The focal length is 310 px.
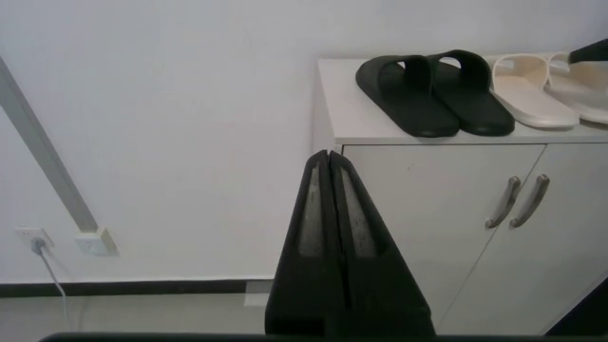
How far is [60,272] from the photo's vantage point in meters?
0.80

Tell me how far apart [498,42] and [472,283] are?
41.4 cm

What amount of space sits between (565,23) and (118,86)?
2.536 feet

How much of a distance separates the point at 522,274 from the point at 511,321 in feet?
0.57

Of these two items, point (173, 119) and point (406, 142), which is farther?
point (173, 119)

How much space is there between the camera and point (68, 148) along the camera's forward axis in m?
0.58

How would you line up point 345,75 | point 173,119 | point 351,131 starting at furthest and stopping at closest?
point 173,119
point 345,75
point 351,131

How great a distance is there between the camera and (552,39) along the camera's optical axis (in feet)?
1.73

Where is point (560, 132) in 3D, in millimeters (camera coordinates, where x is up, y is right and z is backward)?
(50, 292, -337)

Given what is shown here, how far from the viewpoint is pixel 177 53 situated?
497 mm

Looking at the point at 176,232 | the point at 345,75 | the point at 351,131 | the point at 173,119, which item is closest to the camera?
the point at 351,131

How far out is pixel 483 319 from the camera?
585 millimetres

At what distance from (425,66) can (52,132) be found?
0.64 m

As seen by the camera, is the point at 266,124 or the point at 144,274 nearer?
the point at 266,124

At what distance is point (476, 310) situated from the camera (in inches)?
22.03

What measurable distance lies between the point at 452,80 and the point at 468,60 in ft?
0.10

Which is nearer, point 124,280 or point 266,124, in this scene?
point 266,124

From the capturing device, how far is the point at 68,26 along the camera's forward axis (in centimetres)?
46.4

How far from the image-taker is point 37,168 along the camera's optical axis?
1.984ft

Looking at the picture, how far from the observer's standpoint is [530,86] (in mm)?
391

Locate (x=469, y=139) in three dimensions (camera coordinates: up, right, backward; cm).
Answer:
(4.0, 17.9, -32.1)

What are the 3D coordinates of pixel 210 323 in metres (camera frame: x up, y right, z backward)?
(-0.395, -0.243, -0.826)

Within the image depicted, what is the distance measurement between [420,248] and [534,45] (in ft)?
1.40
